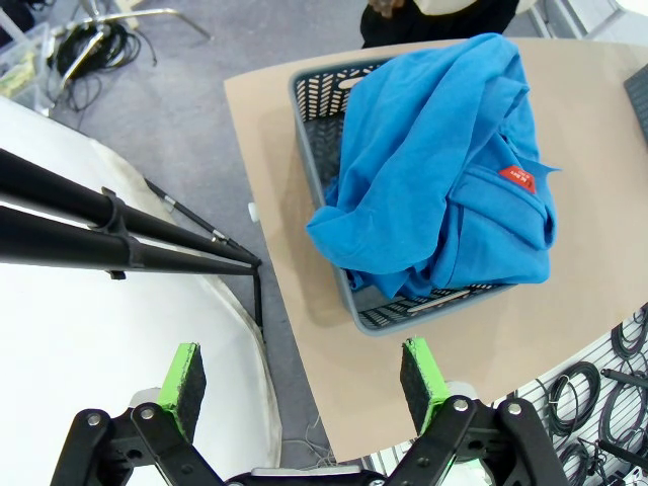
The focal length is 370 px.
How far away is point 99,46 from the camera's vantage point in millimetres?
1326

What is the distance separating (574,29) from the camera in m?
1.67

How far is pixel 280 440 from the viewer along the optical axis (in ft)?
4.27

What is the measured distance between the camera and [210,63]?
4.626ft

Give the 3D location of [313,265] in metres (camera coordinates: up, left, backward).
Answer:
(-0.027, 0.013, -0.493)

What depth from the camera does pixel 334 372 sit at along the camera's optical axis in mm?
486

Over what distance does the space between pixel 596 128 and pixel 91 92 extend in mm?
1862

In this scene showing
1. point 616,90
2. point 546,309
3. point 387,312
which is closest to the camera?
point 387,312

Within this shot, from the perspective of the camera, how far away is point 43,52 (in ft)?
3.98

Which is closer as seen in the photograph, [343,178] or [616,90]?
[343,178]

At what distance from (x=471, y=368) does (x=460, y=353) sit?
0.03m

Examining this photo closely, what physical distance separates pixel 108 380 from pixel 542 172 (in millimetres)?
634

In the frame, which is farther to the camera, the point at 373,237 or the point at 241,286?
the point at 241,286

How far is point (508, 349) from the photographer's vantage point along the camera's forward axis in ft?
1.68

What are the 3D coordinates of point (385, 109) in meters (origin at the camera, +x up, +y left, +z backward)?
(0.130, -0.059, -0.333)

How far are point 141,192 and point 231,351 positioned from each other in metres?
0.76

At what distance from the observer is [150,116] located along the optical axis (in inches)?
54.16

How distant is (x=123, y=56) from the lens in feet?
4.52

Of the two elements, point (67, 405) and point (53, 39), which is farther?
point (53, 39)

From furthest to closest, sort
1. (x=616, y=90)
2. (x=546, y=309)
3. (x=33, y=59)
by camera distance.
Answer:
(x=33, y=59) → (x=616, y=90) → (x=546, y=309)

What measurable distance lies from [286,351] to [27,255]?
1261mm

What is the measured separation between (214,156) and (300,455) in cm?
123.9

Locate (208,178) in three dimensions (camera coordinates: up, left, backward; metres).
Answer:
(0.263, 0.451, -1.379)
